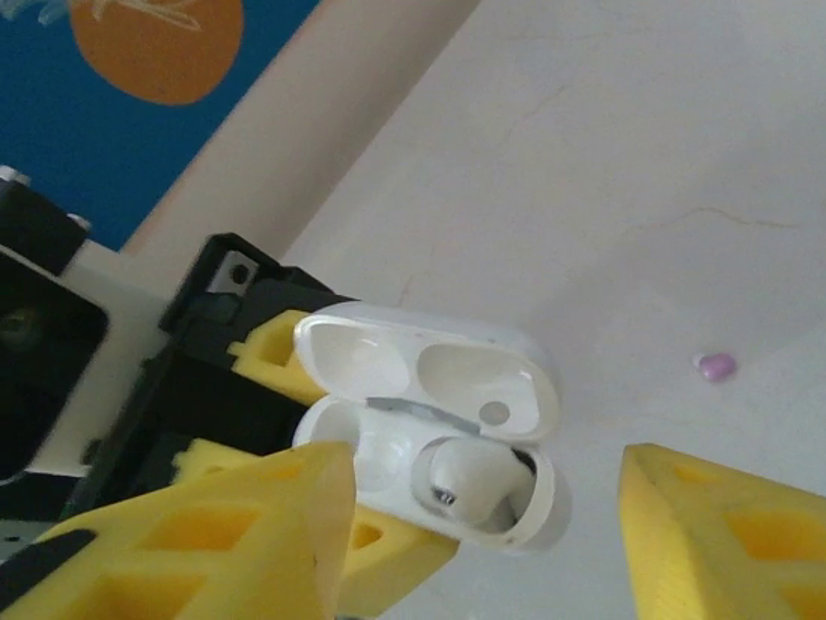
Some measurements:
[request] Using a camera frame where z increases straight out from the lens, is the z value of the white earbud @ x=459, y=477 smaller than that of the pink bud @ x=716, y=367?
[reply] Yes
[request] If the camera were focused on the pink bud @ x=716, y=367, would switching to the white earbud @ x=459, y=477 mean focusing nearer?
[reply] Yes
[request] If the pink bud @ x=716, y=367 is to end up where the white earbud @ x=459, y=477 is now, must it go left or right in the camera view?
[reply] Left
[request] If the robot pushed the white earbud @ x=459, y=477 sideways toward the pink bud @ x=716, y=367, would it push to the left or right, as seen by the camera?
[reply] Right
